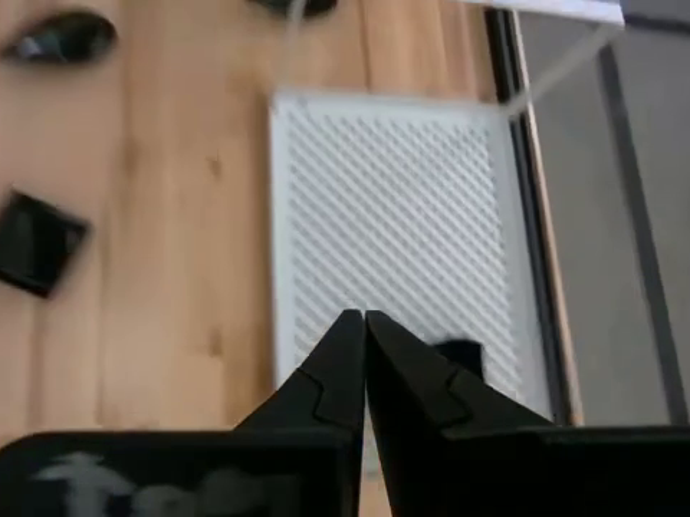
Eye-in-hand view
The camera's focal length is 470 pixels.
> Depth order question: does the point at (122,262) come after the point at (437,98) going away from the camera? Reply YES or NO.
NO
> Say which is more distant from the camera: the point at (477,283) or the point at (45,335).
the point at (477,283)
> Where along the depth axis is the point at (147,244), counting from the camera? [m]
0.351 m
